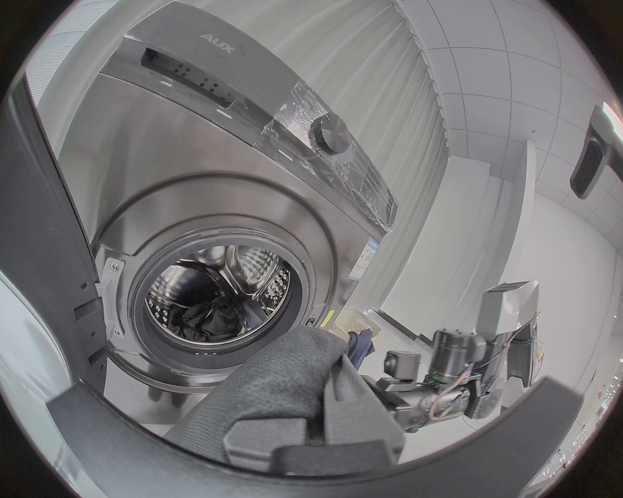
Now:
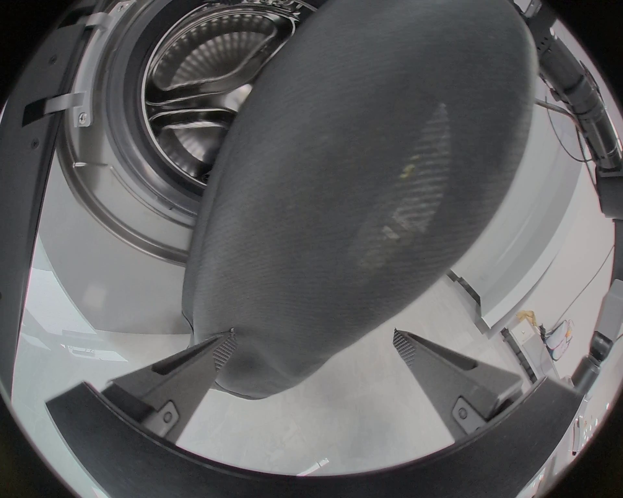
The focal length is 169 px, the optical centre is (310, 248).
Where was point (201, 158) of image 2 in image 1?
[178, 288]
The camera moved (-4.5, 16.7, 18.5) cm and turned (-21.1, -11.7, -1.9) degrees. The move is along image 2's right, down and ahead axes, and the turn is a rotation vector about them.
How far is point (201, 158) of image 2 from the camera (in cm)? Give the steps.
Match in image 1: (178, 288)
Lens distortion: too large to triangulate
Depth ~ 35.9 cm
